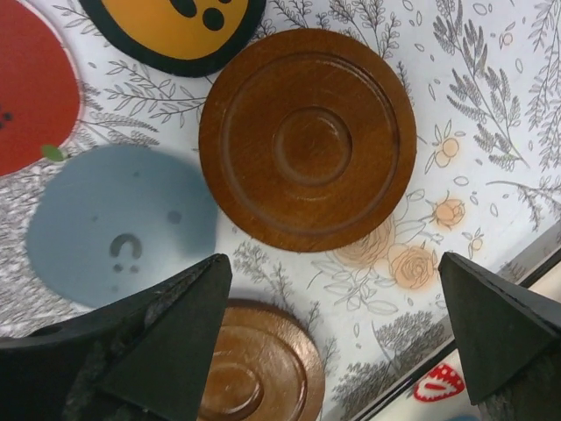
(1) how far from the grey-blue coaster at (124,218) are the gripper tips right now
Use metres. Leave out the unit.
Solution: 0.110
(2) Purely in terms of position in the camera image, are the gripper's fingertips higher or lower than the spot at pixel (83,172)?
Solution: lower
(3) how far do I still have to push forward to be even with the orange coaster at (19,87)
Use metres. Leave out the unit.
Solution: 0.065
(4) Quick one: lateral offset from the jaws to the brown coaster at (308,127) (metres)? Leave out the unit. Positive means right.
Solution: -0.013
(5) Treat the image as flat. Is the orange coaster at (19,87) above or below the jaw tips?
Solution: above
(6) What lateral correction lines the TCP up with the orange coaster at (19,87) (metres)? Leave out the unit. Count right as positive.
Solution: -0.137
